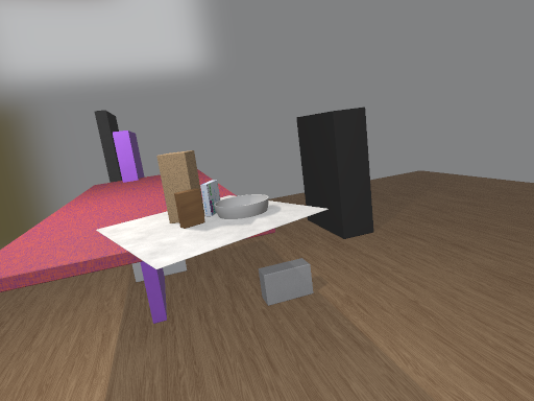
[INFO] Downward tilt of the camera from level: 12 degrees
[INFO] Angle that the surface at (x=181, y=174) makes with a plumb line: 1 degree
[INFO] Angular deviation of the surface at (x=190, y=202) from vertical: 0 degrees
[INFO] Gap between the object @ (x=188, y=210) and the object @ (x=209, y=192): 46 mm
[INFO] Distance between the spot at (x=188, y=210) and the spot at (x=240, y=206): 125 mm
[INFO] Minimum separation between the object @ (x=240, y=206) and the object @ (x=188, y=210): 38 mm
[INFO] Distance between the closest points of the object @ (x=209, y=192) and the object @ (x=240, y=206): 9 mm
